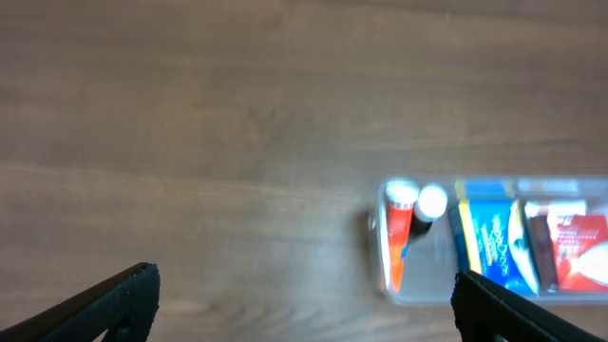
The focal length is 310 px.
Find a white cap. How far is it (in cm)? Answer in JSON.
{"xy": [429, 208], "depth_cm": 32.6}
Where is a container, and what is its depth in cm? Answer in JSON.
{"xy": [431, 262], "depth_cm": 41.4}
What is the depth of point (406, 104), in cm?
50.5
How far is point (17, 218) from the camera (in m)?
0.413
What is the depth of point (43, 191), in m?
0.427
